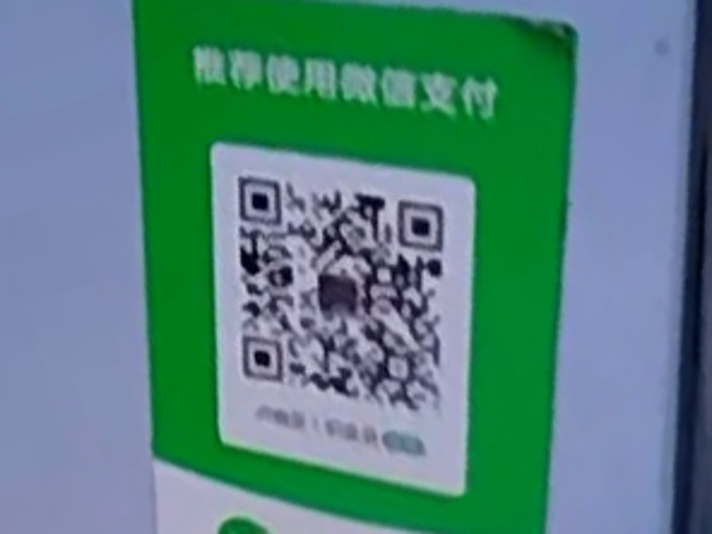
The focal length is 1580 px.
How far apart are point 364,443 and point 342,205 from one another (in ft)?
0.223

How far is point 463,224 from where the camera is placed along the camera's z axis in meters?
0.405

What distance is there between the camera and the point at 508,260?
1.321 feet

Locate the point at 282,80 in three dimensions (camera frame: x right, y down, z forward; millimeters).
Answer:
(-19, -49, 418)

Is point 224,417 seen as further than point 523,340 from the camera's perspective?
Yes

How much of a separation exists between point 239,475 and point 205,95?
0.113 meters

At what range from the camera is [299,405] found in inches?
17.45

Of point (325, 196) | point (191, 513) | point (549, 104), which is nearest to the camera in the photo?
point (549, 104)

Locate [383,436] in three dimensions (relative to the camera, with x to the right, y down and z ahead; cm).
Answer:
(0.8, 4.7, 43.4)

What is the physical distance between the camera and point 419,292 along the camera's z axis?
418mm

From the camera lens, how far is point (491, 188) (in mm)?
398

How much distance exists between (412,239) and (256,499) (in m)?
0.099

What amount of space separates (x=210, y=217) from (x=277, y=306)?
0.033 m

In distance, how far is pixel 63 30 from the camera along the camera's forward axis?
0.423 meters

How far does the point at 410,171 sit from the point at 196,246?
0.252ft

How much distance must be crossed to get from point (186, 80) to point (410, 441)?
11.6cm

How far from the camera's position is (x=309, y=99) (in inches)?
16.40

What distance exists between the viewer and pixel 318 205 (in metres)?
0.423

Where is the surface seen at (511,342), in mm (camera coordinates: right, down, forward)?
(40, 20, 410)

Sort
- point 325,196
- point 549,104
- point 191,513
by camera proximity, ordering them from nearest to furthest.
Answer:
1. point 549,104
2. point 325,196
3. point 191,513

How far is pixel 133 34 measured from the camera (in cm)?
42.3

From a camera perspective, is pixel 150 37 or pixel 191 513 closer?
pixel 150 37
